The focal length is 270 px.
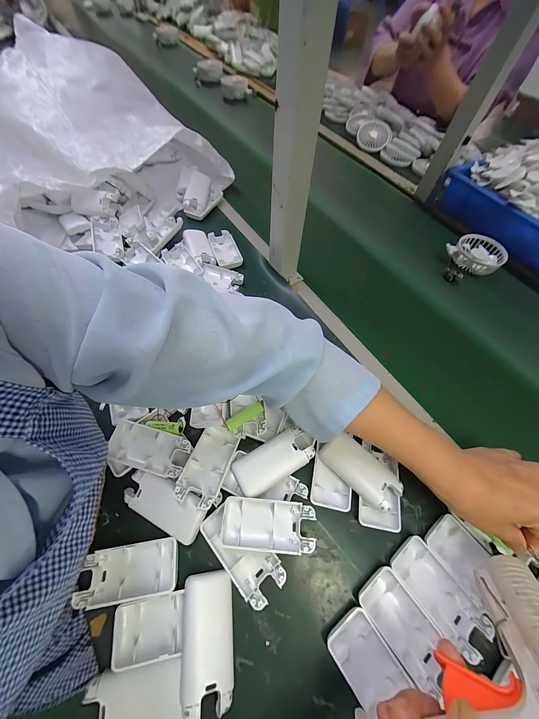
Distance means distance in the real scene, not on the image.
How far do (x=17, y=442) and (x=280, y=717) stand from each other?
31.6 centimetres

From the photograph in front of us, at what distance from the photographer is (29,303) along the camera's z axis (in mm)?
145

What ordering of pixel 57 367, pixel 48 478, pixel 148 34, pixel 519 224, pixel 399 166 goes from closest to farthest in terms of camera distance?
pixel 57 367 < pixel 48 478 < pixel 519 224 < pixel 399 166 < pixel 148 34

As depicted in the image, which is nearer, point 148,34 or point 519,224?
point 519,224

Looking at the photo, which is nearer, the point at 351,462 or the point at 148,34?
the point at 351,462

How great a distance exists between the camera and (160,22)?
1.217 m

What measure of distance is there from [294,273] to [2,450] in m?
0.425

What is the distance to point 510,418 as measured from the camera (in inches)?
16.10

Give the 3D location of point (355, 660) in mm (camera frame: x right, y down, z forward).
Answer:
(78, 274, 249)

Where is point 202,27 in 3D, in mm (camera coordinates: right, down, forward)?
(-294, -1459, 1169)

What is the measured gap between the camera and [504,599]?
0.232 metres

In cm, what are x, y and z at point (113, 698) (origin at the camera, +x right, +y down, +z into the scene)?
(-13.0, 28.3, 23.2)

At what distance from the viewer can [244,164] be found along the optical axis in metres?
0.792

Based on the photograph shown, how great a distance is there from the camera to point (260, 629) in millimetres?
264

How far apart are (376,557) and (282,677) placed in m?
0.134

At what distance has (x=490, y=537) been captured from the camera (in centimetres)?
29.6

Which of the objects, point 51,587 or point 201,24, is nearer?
point 51,587

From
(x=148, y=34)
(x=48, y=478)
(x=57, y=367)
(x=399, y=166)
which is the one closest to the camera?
(x=57, y=367)

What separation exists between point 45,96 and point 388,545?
957mm

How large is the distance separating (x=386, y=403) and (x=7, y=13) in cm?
192.5

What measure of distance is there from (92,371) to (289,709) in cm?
33.4

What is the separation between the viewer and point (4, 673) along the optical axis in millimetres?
180

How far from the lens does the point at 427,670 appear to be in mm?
251
